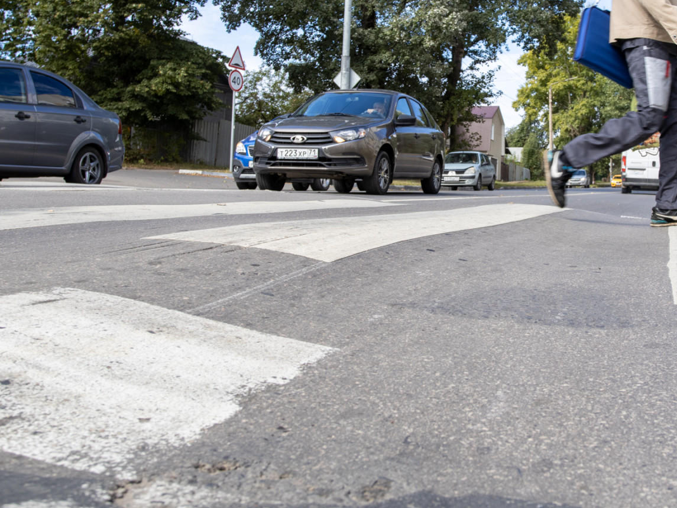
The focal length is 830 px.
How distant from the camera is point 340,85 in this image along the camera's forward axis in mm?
25765

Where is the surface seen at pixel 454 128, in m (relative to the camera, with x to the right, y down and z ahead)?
(5.56, -6.01, 39.10)

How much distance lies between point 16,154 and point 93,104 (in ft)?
5.86

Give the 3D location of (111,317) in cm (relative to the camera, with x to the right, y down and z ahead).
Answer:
(-76, 21, 286)

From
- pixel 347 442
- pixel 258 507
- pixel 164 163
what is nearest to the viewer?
pixel 258 507

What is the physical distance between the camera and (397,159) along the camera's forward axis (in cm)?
1385

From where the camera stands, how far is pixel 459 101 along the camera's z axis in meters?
35.5

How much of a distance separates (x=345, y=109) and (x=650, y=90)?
8.87 metres

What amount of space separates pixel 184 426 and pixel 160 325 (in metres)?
0.84

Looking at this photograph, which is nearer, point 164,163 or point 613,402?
point 613,402

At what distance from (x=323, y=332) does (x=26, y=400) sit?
1.19 meters

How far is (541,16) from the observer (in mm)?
29415

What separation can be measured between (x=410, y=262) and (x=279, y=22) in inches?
1100

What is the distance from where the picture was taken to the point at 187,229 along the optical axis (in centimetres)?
522

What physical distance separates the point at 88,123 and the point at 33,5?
58.7ft

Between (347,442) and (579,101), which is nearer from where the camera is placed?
(347,442)

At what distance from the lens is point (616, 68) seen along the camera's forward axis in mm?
5477

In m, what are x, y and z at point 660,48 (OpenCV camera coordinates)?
(2.04, -1.31, 5.08)

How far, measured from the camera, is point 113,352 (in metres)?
2.50

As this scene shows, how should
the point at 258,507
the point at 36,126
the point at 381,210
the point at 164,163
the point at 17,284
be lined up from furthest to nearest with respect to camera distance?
the point at 164,163 > the point at 36,126 > the point at 381,210 > the point at 17,284 > the point at 258,507

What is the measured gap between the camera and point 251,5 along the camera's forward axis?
3141 cm

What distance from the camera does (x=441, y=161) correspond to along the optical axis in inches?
651

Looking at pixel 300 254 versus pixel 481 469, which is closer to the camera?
pixel 481 469
